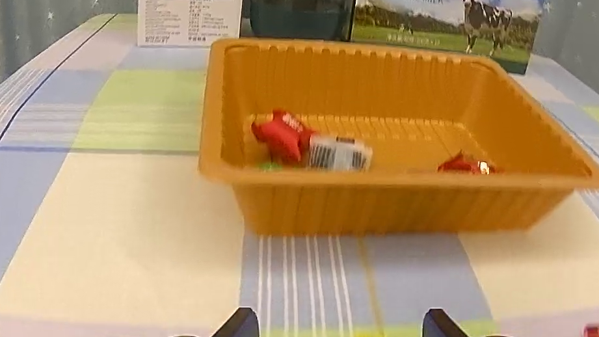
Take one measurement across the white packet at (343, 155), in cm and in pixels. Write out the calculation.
True span ≈ 4.8 cm
Edge pixels: (308, 149), (371, 160)
Span in pixels = √((371 − 308)² + (160 − 149)²) = 64 px
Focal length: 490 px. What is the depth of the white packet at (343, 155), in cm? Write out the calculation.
Depth = focal length × true span / span in pixels = 490 × 4.8 / 64 = 36.8 cm
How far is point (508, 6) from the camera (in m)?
0.62
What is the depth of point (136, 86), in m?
0.46
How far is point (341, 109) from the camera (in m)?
0.45
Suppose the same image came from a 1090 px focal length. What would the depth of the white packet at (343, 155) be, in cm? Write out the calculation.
Depth = focal length × true span / span in pixels = 1090 × 4.8 / 64 = 81.8 cm
